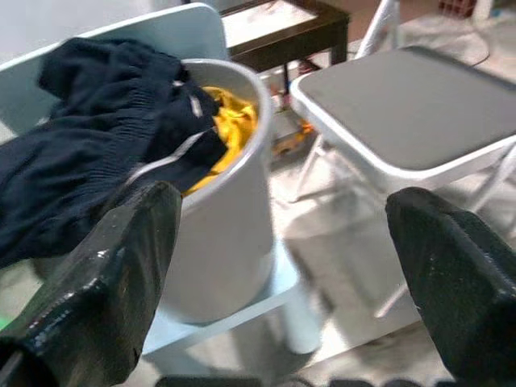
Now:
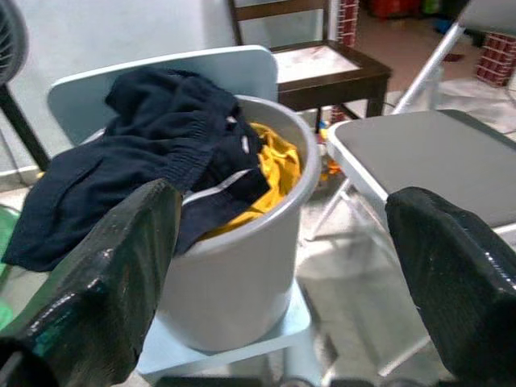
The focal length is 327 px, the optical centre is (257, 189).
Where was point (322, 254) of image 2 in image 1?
[307, 213]
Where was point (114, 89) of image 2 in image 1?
[45, 69]
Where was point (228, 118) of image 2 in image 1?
[174, 83]
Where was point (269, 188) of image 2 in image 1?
[227, 149]
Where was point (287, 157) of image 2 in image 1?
[244, 116]
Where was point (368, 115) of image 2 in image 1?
[331, 64]
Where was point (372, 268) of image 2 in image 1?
[358, 219]
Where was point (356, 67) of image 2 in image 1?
[313, 16]
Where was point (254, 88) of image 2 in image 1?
[202, 49]
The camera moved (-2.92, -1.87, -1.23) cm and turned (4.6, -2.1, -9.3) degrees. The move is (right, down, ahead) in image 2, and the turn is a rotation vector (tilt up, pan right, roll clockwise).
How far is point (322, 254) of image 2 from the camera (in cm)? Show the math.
Same point in image 1: (307, 213)
Lens distortion: small
Without the rotation = (307, 213) rotated by (-4.6, 2.1, 9.3) degrees = (313, 249)
Disparity in x = 313 − 322 = -9 px, too small to triangulate
Estimated depth ≈ 100.1 cm
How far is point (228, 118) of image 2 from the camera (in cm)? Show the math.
Same point in image 1: (174, 83)
Lens distortion: small
Without the rotation = (174, 83) rotated by (-4.6, 2.1, 9.3) degrees = (204, 101)
Disparity in x = 204 − 228 = -24 px
Pixels from centre = 204 − 257 = -53 px
Depth = (focal length × move right − pixels from centre × move ahead) / disparity = (327 × (-2.92) − (-53) × (-1.23)) / (-24) = (-954.84 − 65.19) / (-24) = -1020.03 / (-24) = 42.5 cm
